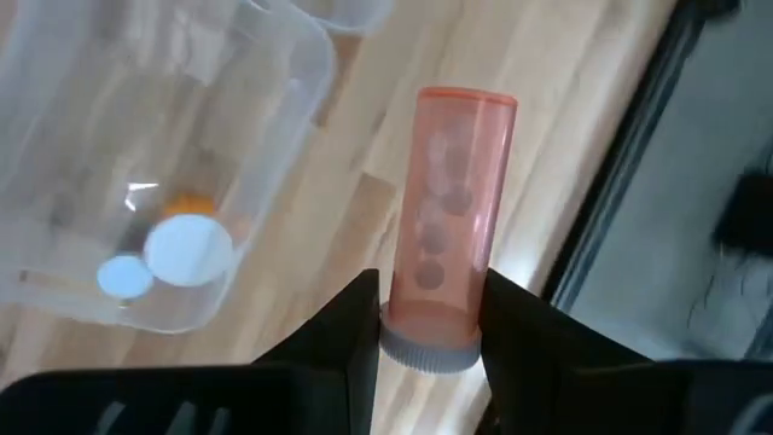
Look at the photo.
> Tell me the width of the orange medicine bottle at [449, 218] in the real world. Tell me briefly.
Maybe 21mm.
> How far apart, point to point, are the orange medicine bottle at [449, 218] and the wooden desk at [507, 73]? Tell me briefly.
approx 329mm
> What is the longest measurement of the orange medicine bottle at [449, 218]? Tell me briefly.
About 63mm.
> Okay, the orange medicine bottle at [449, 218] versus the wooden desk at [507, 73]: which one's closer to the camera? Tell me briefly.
Looks like the orange medicine bottle.
